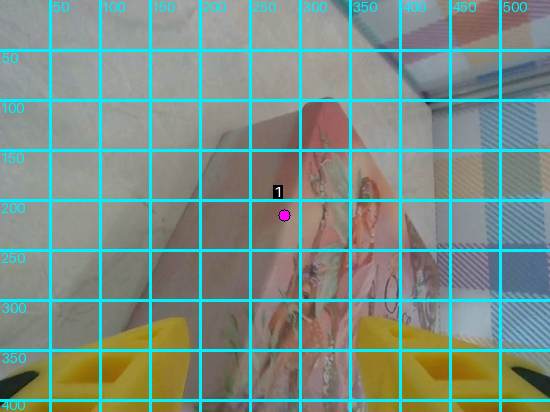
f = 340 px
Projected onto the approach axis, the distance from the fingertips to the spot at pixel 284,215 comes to 3 inches.
